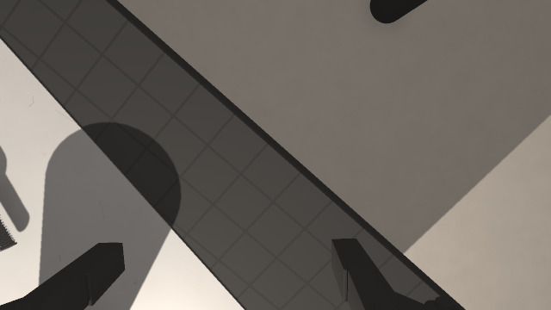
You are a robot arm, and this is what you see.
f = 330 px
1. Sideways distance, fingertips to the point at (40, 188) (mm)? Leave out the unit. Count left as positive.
+154
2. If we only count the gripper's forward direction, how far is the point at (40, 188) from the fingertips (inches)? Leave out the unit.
4.3
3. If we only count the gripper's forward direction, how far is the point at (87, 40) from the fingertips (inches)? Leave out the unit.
4.2
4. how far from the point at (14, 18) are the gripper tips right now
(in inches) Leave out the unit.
8.8
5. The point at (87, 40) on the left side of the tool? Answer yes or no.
yes
